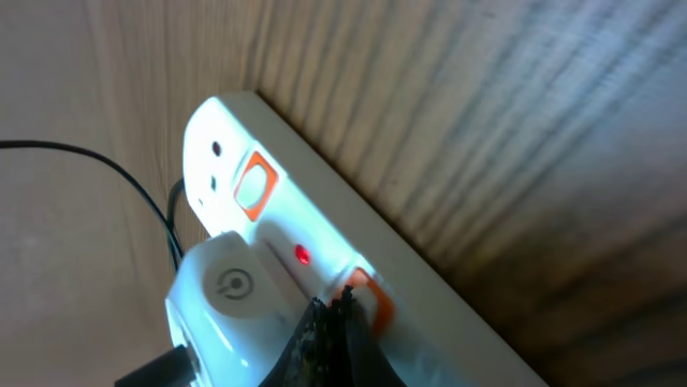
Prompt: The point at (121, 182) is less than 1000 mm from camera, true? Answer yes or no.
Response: Yes

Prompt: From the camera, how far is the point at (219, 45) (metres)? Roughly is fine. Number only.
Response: 0.16

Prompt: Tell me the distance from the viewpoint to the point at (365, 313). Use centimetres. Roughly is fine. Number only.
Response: 10

